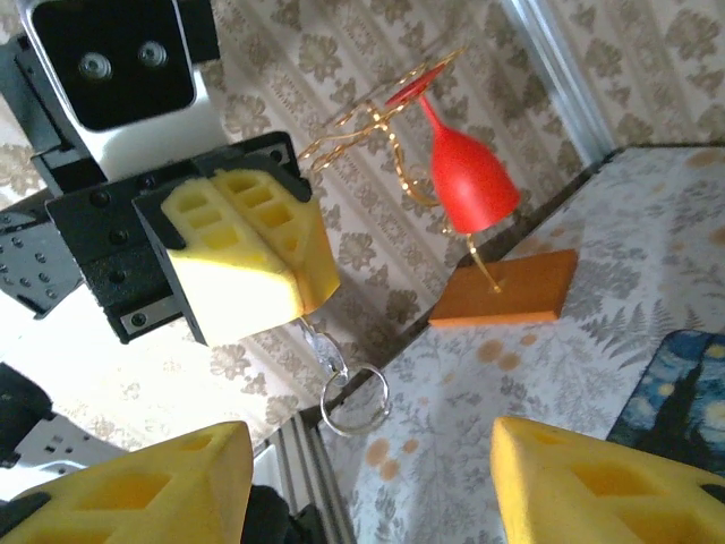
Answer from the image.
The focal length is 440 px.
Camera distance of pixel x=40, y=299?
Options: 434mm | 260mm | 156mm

260mm

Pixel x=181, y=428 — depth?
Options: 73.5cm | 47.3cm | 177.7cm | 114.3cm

73.5cm

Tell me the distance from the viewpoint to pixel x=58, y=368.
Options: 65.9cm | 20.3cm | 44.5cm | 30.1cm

65.9cm

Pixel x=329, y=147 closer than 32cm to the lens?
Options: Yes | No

No

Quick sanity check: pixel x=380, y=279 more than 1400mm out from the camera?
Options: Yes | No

No

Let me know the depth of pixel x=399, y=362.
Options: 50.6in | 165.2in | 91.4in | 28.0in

28.0in

